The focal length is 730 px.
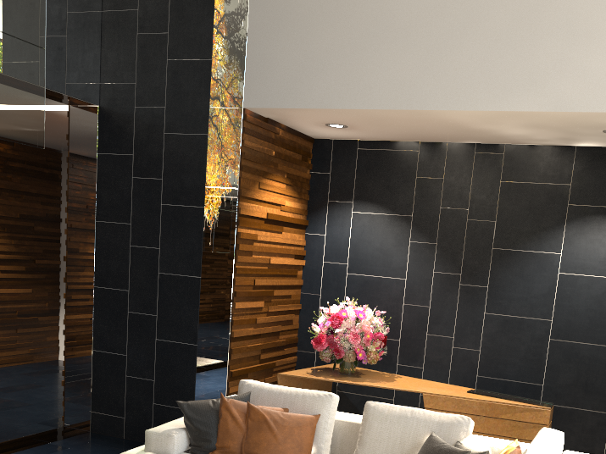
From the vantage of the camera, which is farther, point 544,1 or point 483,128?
point 483,128

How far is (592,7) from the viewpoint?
497 cm

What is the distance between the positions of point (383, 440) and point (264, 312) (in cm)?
233

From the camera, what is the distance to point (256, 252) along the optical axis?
246 inches

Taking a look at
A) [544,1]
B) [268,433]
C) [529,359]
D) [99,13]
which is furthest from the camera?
[99,13]

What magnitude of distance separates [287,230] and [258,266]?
60 cm

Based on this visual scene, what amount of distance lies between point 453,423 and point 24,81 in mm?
3200

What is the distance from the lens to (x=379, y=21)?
5.57 meters

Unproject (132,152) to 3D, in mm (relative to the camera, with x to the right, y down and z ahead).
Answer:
(-1397, -579, 6402)

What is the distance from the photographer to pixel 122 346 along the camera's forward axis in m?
6.36

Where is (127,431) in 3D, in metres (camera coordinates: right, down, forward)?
(-1.55, 1.78, 6.30)

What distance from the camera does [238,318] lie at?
237 inches

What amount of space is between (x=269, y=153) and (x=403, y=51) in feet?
4.79

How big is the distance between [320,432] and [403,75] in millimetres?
2583

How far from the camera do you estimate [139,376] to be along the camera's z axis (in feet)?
20.6

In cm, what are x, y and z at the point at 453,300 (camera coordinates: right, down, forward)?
(134, 64, 648)

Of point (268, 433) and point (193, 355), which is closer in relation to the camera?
point (268, 433)

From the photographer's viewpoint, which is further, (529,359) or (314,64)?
(529,359)

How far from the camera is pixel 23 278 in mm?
9679

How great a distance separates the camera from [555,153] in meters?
6.23

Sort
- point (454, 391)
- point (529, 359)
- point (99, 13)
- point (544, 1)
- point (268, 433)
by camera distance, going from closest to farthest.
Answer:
point (268, 433)
point (544, 1)
point (454, 391)
point (529, 359)
point (99, 13)

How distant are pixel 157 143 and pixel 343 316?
2.06 meters

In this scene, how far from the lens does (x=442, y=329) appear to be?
6503 millimetres
